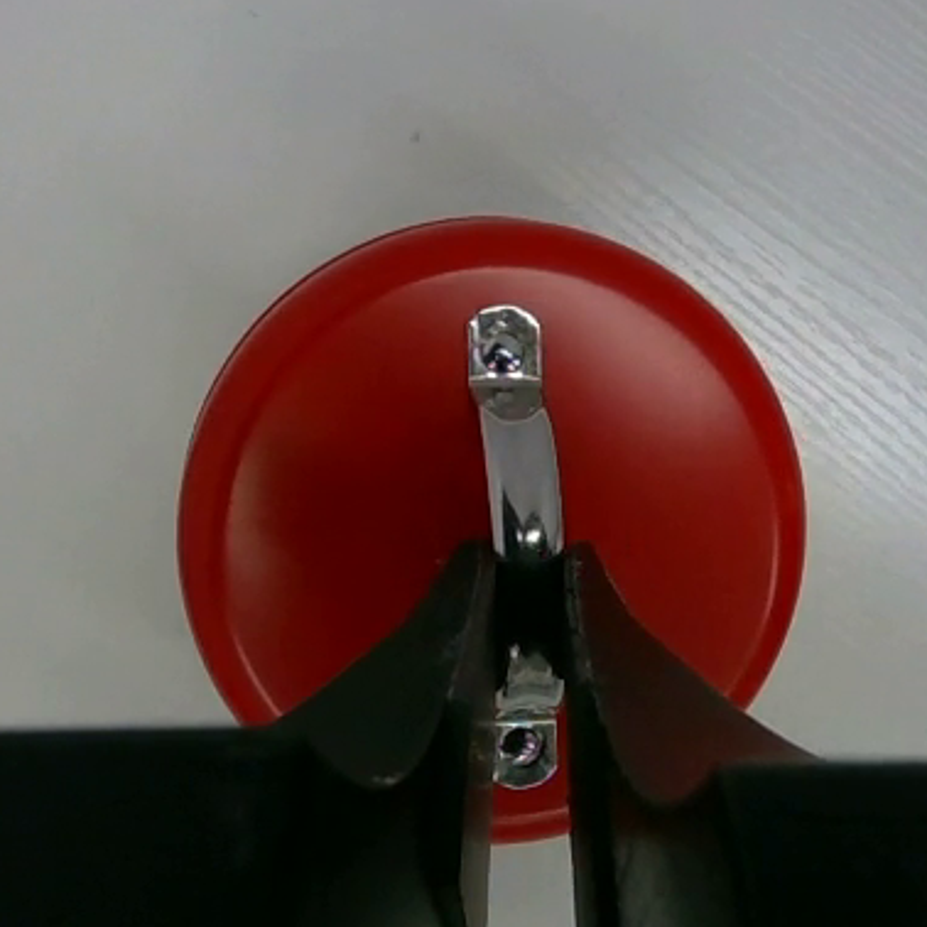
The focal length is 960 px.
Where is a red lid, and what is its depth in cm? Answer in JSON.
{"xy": [337, 467], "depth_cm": 15.3}
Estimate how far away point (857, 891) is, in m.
0.03
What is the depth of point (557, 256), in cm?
15.3
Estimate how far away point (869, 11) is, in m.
0.21
